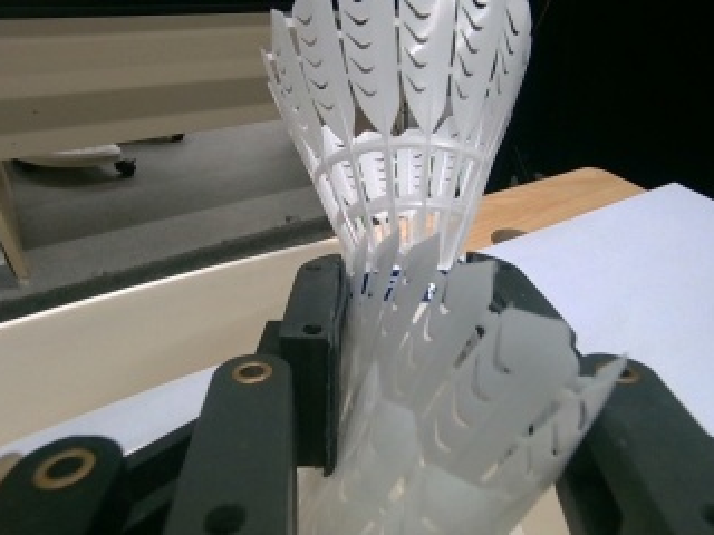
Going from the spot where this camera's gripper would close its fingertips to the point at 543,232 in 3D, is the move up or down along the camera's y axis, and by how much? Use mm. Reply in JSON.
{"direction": "up", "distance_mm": 40}

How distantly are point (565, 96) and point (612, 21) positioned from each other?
22.4 cm

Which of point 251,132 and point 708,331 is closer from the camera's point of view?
point 708,331

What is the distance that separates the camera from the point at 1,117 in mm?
1044

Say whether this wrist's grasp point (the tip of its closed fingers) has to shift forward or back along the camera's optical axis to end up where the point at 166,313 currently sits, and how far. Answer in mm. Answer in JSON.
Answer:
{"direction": "forward", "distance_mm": 20}

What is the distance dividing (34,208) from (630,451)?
1766 millimetres

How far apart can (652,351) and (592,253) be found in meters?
0.120

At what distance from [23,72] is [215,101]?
42.9cm

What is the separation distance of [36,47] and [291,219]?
0.787 meters

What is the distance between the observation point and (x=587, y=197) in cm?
56.7

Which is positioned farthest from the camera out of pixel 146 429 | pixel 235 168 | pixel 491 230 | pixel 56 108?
pixel 235 168

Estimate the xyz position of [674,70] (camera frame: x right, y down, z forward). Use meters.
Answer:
(0.759, -0.472, 1.152)

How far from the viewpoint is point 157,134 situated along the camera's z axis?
1256 millimetres

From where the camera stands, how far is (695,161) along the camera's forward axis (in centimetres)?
116.2

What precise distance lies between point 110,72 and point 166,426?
1.111 m

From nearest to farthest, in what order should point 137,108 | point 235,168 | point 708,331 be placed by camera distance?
point 708,331, point 137,108, point 235,168

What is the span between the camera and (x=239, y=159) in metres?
1.859

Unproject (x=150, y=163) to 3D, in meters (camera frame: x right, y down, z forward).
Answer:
(-0.759, -0.381, 1.768)

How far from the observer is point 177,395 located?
277mm

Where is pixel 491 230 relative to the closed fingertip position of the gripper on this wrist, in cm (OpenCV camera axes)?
(12.8, -4.5, 37.8)

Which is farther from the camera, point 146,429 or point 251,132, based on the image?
point 251,132

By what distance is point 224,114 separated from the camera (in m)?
1.324

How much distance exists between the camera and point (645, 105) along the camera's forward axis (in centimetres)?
123.8

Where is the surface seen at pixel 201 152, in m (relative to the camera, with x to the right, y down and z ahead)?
(-0.603, -0.446, 1.871)

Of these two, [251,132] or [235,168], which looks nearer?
[235,168]

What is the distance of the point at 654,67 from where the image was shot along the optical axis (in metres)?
1.192

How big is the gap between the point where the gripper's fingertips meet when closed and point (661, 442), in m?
0.064
